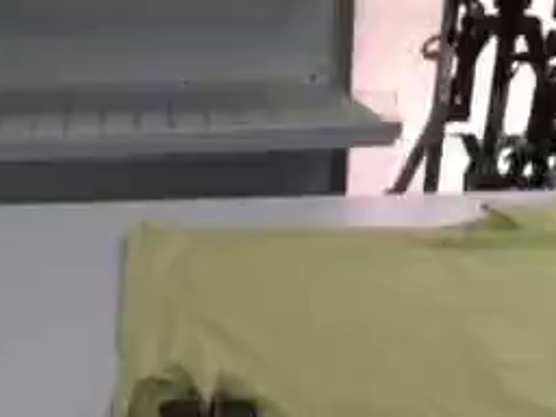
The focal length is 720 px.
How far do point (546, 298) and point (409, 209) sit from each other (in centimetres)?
17.2

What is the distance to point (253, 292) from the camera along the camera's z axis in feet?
1.49

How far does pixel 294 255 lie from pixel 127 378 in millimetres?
187

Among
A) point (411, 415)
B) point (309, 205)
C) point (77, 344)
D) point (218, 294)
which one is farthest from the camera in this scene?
point (309, 205)

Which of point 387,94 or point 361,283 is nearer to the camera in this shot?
point 361,283

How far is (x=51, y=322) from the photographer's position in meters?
0.41

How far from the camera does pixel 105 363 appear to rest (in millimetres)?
369

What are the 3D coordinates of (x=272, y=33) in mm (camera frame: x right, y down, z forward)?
(-17, -347, 1459)

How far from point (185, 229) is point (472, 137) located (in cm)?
96.1

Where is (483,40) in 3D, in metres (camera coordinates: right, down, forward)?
(0.363, -0.303, 1.382)

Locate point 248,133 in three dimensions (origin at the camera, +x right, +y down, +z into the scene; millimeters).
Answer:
(-51, -118, 1146)

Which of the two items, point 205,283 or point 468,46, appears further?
point 468,46

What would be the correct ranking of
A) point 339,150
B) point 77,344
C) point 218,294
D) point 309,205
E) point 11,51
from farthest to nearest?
point 339,150, point 11,51, point 309,205, point 218,294, point 77,344

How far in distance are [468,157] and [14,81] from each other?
0.89 meters

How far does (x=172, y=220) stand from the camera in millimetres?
574

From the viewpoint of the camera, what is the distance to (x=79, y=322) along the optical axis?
0.41 m

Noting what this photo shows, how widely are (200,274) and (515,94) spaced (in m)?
1.06

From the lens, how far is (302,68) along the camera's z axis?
4.902 ft

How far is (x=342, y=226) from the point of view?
57.8cm

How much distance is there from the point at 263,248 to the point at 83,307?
0.475ft

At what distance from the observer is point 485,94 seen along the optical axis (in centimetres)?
141.7

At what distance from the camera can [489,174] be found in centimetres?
134.0

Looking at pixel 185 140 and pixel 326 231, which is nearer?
pixel 326 231
